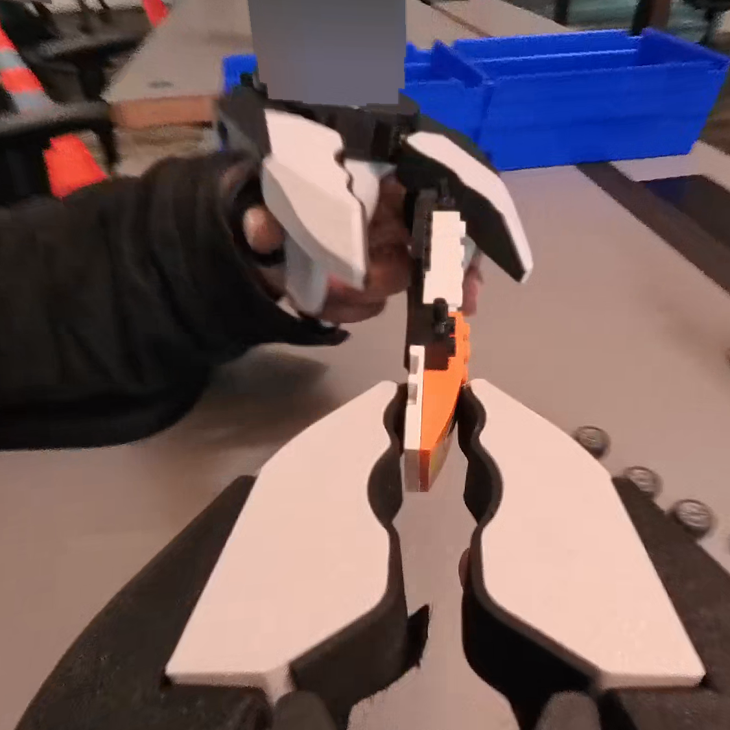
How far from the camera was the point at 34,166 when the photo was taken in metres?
0.869

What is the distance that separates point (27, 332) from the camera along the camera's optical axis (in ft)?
1.089

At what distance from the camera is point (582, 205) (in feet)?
1.866

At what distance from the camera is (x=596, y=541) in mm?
75

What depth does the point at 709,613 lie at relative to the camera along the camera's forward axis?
6.1 centimetres

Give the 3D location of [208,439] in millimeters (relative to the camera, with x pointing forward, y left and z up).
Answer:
(348, 95, -51)

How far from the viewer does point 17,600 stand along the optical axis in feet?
0.895

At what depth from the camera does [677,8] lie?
437.8 cm

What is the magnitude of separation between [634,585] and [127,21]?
595.9 cm

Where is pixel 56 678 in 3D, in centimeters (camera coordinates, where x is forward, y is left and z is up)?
(6.5, 3.6, -3.8)

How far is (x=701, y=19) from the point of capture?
424.8 centimetres

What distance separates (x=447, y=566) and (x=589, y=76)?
56.6 centimetres

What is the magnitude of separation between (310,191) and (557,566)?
139mm

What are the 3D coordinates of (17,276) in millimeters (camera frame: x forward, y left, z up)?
(334, 190, 45)

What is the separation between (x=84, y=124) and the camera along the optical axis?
32.58 inches

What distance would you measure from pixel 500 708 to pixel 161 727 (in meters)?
0.191
